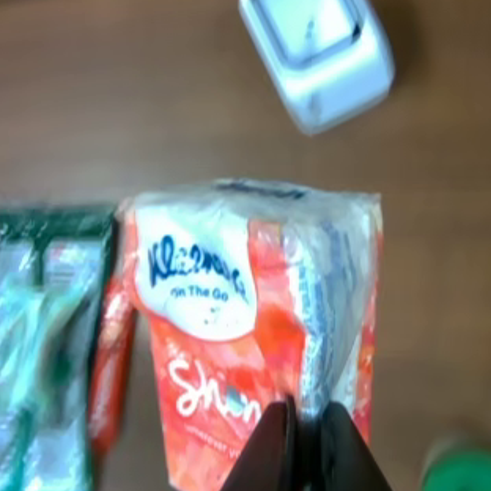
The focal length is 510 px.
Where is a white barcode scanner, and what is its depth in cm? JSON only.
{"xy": [309, 19], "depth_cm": 41.5}
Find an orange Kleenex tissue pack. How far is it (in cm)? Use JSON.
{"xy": [251, 254], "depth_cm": 9.1}
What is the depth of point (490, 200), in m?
0.42
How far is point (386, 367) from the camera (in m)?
0.42
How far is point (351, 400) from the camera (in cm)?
10.1
